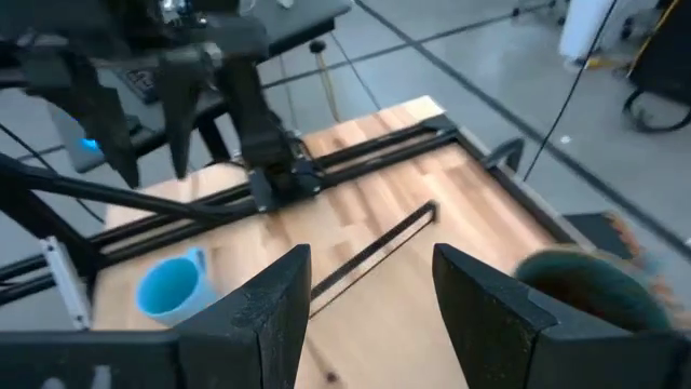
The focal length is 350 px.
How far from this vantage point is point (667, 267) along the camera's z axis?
134.1cm

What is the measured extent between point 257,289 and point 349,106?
7.979ft

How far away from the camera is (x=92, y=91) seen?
0.219 metres

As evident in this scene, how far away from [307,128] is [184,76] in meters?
2.026

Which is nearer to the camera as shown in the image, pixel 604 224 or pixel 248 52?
pixel 248 52

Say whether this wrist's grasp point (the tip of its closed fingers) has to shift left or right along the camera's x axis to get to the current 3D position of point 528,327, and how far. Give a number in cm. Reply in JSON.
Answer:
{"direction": "right", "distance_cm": 2.2}

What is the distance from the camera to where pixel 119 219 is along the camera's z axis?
694mm

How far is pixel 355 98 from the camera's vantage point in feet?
8.124

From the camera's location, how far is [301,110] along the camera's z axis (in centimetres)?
236.5

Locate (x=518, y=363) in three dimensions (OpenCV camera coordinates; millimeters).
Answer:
(32, 31, 64)

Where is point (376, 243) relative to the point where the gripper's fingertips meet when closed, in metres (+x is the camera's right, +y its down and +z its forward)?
(0.025, 0.031, 0.263)

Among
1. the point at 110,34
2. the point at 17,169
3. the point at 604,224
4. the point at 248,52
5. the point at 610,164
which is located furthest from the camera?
the point at 610,164

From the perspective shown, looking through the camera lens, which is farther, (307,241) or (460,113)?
(460,113)

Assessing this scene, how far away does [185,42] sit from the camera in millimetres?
231

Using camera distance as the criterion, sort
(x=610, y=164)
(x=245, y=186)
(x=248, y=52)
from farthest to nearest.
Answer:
(x=610, y=164), (x=245, y=186), (x=248, y=52)

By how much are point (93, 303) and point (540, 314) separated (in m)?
0.704

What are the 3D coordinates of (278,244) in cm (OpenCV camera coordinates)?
(-11.3, 8.4, 61.5)

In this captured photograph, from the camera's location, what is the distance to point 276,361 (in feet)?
0.226

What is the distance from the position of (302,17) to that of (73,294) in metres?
0.824

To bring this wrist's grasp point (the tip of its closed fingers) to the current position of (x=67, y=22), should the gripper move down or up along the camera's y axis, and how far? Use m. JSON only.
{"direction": "up", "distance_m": 0.118}

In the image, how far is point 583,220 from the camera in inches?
59.06

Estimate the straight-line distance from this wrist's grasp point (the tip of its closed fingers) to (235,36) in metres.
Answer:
0.215

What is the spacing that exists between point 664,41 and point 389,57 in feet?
5.549

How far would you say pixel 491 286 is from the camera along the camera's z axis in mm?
75

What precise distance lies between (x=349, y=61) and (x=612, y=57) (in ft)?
6.120

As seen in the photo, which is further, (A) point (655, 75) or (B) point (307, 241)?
(A) point (655, 75)

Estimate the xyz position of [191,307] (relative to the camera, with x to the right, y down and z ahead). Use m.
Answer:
(-0.200, 0.147, 0.463)
